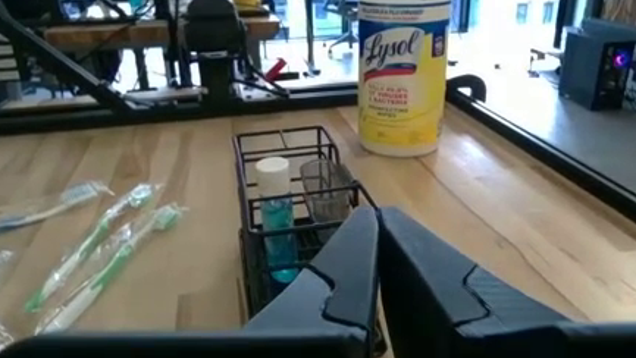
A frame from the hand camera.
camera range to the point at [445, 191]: 501 mm
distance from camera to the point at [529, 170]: 535 mm
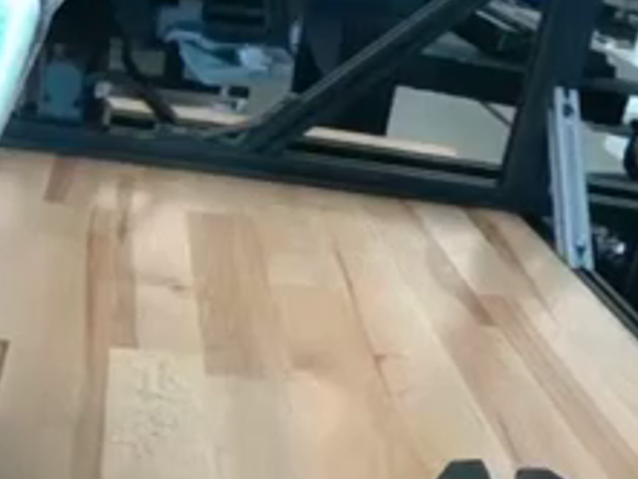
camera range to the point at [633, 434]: 472 mm
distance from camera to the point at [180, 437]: 411 mm
